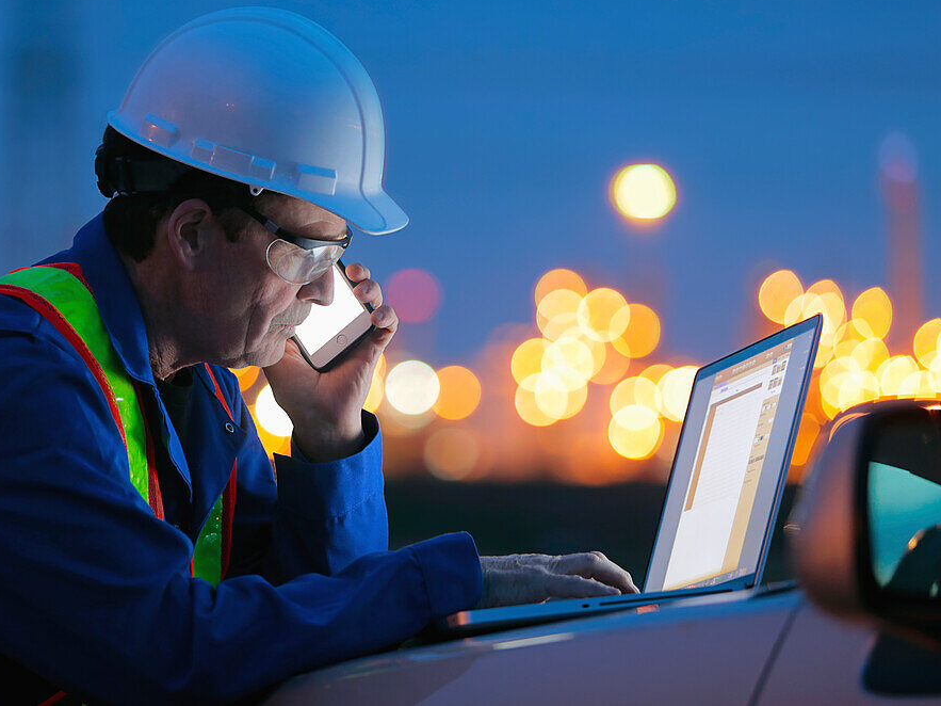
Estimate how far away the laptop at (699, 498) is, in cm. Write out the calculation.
Endpoints: (501, 628), (819, 315)
Real span ≈ 37.2 cm
Apparent span = √((819 − 501)² + (628 − 315)²) = 446 px
Focal length ≈ 4050 px
Depth = focal length × real span / apparent span = 4050 × 37.2 / 446 = 337.8 cm
